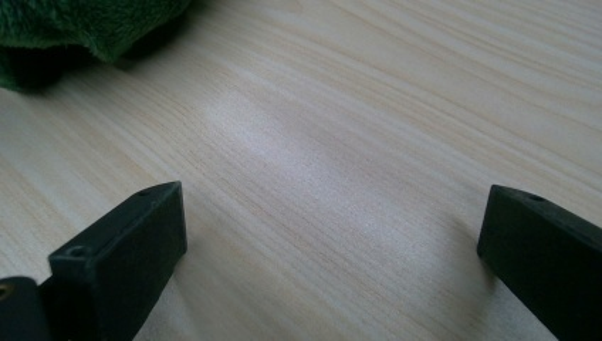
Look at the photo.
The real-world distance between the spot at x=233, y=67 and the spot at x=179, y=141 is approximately 4.1 centimeters.
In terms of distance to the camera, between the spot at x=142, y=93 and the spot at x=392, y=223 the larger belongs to the spot at x=142, y=93.
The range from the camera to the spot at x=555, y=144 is 11.5 centimeters.
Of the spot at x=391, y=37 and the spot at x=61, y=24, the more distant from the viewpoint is the spot at x=391, y=37.
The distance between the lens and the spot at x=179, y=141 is 11.6 centimeters.
